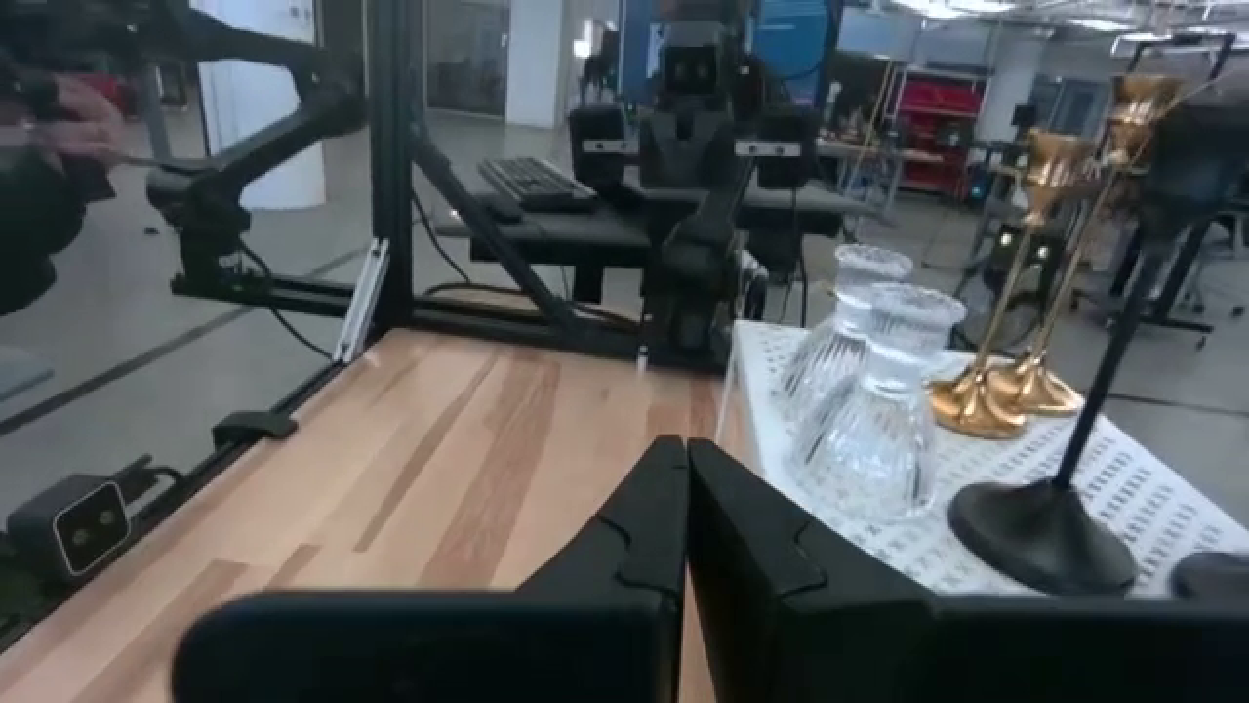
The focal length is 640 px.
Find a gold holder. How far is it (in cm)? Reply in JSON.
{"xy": [972, 413], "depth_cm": 36.0}
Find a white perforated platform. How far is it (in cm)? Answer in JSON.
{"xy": [1146, 504], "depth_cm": 30.7}
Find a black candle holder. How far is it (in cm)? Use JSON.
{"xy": [1025, 526], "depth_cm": 25.2}
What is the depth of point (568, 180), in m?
1.238
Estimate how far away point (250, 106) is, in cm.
337.5
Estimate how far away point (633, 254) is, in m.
1.047
